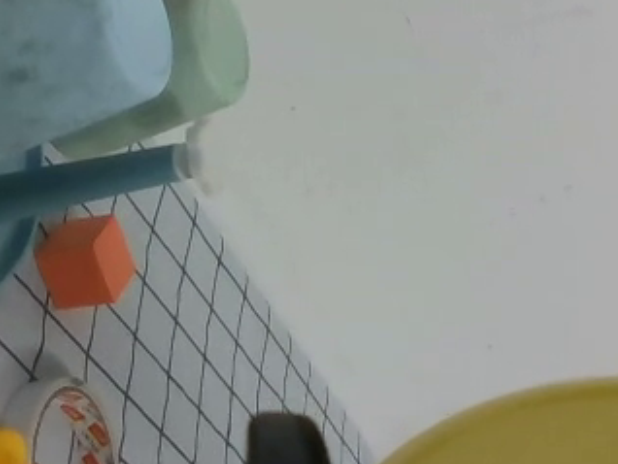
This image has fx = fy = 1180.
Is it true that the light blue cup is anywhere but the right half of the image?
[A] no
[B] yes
B

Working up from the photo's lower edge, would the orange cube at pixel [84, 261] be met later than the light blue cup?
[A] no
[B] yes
A

